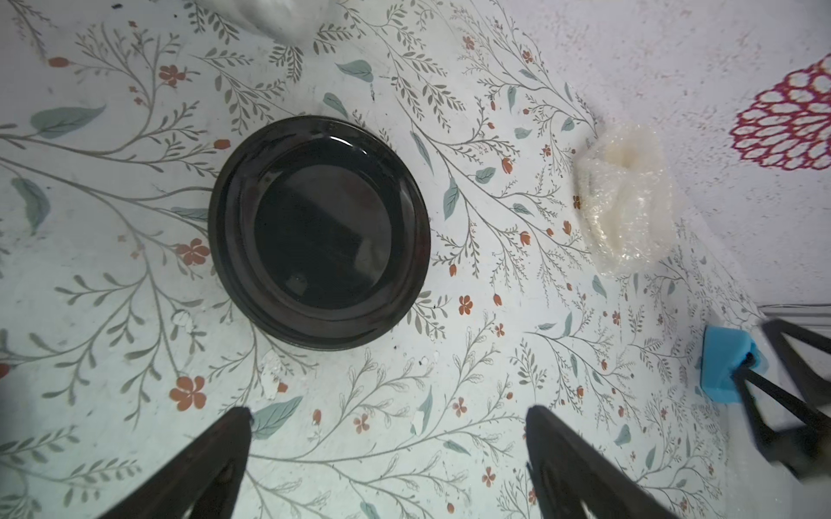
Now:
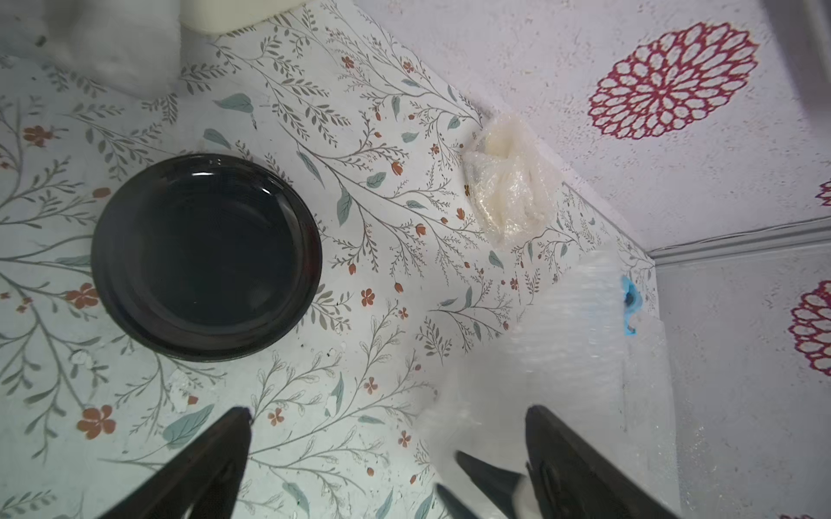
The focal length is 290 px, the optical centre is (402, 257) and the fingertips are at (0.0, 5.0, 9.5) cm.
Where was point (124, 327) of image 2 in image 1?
[231, 291]
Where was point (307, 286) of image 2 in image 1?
[412, 281]
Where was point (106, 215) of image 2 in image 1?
[227, 168]
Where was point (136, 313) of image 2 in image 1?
[244, 278]
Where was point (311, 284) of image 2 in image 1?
[416, 279]
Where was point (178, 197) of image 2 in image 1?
[302, 158]
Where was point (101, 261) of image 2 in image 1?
[217, 215]
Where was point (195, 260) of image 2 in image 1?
[305, 231]
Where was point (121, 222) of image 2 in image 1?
[244, 175]
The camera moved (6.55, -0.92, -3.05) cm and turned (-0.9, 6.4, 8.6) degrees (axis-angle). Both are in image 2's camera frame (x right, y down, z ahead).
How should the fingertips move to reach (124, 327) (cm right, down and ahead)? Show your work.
In image 1: (231, 291)
Lens distortion: small
Without the rotation = (231, 291) rotated by (0.9, -6.4, -8.6) degrees = (192, 318)
Shift in x = 192 - 124 = 68 px
Pixels from centre = 192 - 402 = -210 px
Depth = (focal length × move right - pixels from centre × move ahead) / shift = (290 × 6.55 - (-210) × (-3.05)) / 68 = (1899.5 - 640.5) / 68 = 1259 / 68 = 18.5 cm
Right of the camera ≈ -17.7 cm
Down from the camera ≈ 4.2 cm
Offset = (right, down, depth) - fingertips = (-17.7, 4.2, 18.5) - (0.0, 5.0, 9.5) = (-17.7, -0.8, 9.0) cm
Would the fingertips close on that exact spot? no
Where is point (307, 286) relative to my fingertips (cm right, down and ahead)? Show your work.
In image 1: (412, 281)
Lens distortion: small
Without the rotation = (412, 281) rotated by (0.9, -6.4, -8.6) degrees = (383, 277)
Shift in x = 383 - 307 = 76 px
Pixels from centre = 383 - 402 = -19 px
Depth = (focal length × move right - pixels from centre × move ahead) / shift = (290 × 6.55 - (-19) × (-3.05)) / 76 = (1899.5 - 57.95) / 76 = 1841.55 / 76 = 24.2 cm
Right of the camera ≈ -7.8 cm
Down from the camera ≈ 2.3 cm
Offset = (right, down, depth) - fingertips = (-7.8, 2.3, 24.2) - (0.0, 5.0, 9.5) = (-7.8, -2.7, 14.7) cm
Would the fingertips close on that exact spot? no
